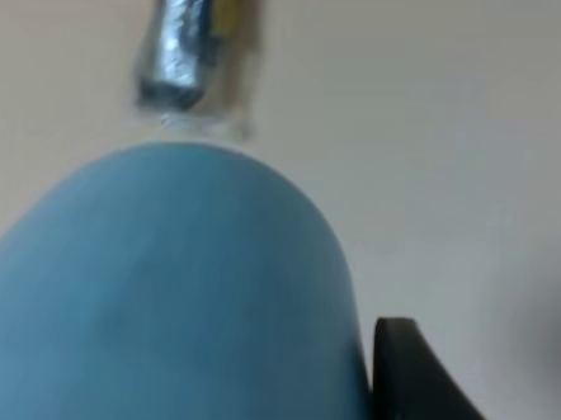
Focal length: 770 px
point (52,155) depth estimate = 15.7 in
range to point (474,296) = 14.7 in
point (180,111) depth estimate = 14.7 in
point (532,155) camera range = 14.4 in
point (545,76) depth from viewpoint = 14.3 in
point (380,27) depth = 14.7 in
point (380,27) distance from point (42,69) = 6.7 in
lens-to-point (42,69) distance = 15.7 in
